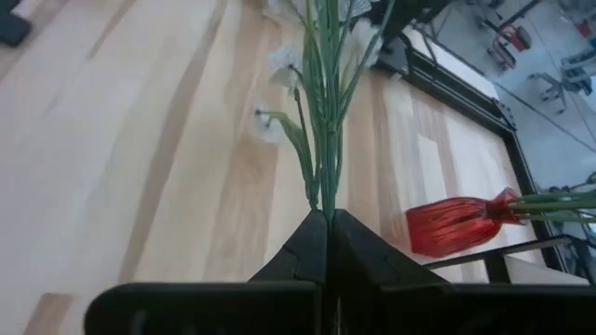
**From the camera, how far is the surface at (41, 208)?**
7.4 inches

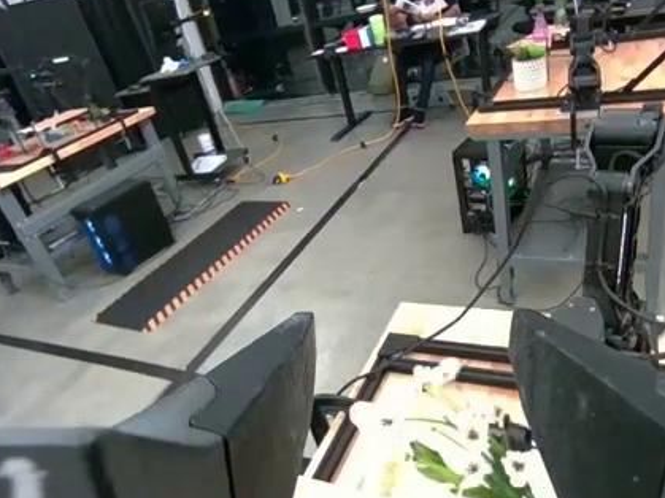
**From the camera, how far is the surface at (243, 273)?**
120.1 inches

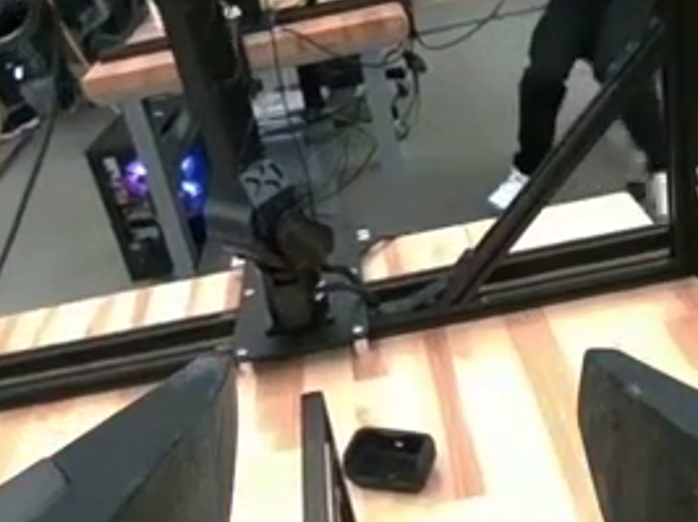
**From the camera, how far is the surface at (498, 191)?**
111.0 inches

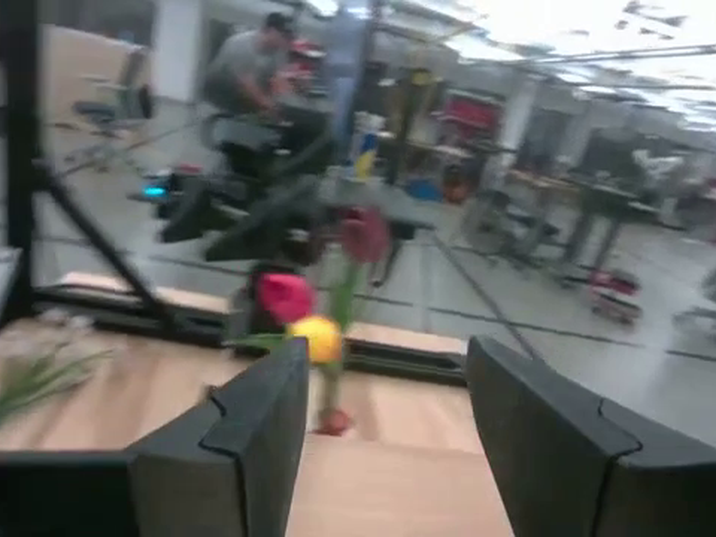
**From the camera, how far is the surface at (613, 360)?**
129.6 inches

